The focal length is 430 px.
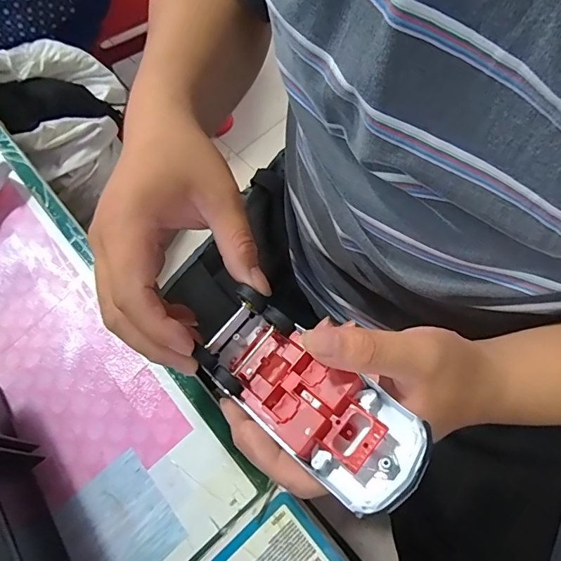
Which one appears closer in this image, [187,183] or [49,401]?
[187,183]

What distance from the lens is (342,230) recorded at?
300 millimetres

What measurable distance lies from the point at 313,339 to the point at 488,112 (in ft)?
0.46

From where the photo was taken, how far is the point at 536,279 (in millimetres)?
264

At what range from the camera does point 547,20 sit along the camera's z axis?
0.553 ft

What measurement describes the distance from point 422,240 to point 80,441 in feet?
0.89

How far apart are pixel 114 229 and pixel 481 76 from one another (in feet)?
0.63

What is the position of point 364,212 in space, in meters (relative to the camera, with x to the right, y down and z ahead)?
(0.057, -0.046, 0.292)

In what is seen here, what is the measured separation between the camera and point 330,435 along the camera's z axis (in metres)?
0.21

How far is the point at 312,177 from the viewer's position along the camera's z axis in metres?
0.32

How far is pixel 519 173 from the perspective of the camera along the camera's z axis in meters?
0.22

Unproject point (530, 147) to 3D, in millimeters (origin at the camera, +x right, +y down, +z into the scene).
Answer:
(121, -64, 209)

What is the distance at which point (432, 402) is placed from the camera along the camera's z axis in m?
0.21

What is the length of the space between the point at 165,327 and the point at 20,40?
3.248 ft

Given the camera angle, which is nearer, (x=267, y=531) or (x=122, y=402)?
(x=267, y=531)

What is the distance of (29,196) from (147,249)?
255 millimetres

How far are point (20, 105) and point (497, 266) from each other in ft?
2.92

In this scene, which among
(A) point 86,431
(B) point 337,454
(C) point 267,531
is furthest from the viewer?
(A) point 86,431

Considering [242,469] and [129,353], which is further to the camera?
[129,353]

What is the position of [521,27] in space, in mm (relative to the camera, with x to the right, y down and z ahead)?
(100, -105, 178)

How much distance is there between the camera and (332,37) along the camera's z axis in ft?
0.76

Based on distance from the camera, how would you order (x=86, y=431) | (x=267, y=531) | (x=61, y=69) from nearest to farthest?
1. (x=267, y=531)
2. (x=86, y=431)
3. (x=61, y=69)

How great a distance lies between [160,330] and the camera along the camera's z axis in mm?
213
